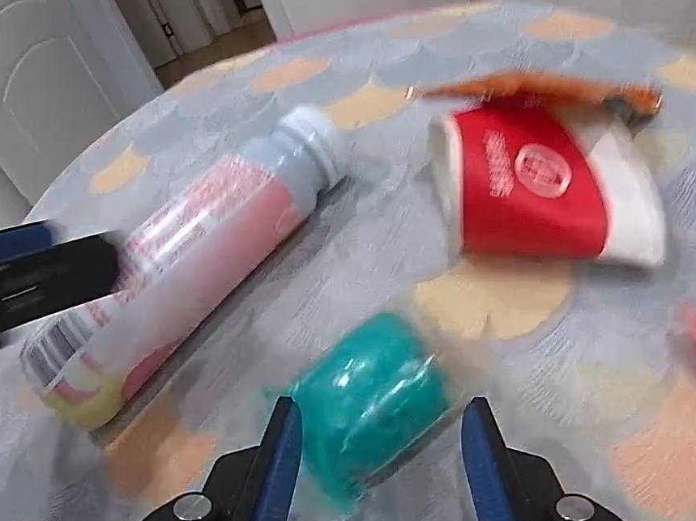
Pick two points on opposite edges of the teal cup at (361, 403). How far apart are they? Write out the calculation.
True size ≈ 3.8 cm
Opposite edges: (319, 359), (408, 453)
Apparent size = √((408 − 319)² + (453 − 359)²) = 129 px
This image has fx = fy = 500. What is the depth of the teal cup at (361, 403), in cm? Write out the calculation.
Distance from the camera = focal length × true size ÷ apparent size = 500 × 3.8 ÷ 129 = 14.7 cm
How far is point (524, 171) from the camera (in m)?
0.16
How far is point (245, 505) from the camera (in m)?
0.08
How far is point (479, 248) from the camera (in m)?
0.17
